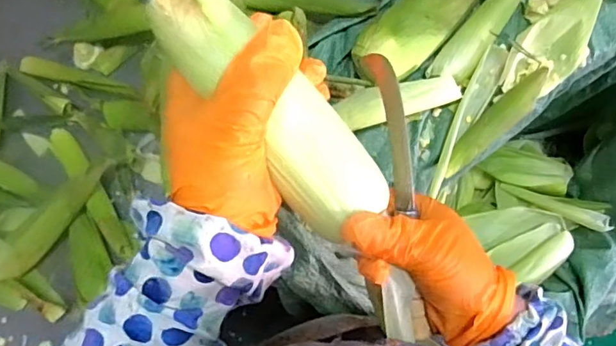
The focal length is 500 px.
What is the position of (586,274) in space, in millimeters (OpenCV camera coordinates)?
(460, 167, 779)

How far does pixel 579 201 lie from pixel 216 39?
0.720 metres

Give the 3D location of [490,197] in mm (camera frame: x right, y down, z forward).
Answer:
(344, 47, 912)

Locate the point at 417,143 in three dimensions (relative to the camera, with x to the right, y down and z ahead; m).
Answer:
(0.123, -0.033, 0.553)

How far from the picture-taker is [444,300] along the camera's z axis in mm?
329

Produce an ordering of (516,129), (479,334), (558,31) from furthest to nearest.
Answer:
(516,129) → (558,31) → (479,334)

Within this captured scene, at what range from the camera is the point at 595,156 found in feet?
2.554

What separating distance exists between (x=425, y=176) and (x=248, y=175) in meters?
0.333

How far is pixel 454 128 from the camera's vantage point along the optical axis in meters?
0.542

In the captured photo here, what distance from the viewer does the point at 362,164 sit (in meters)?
0.339

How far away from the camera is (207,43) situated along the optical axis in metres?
0.301

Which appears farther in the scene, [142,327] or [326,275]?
[326,275]

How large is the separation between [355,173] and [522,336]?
0.155 meters

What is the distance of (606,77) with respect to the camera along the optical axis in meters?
0.688

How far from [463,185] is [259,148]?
65.5 centimetres

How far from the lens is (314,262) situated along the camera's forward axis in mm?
530

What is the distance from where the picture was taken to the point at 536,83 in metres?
0.517

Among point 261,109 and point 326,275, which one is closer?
point 261,109

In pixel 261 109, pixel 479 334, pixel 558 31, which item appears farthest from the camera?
pixel 558 31

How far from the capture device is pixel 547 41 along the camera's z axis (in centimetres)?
53.2

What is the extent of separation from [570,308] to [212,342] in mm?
665

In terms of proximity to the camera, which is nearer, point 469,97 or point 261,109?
point 261,109

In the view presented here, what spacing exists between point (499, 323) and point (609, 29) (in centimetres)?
40.9
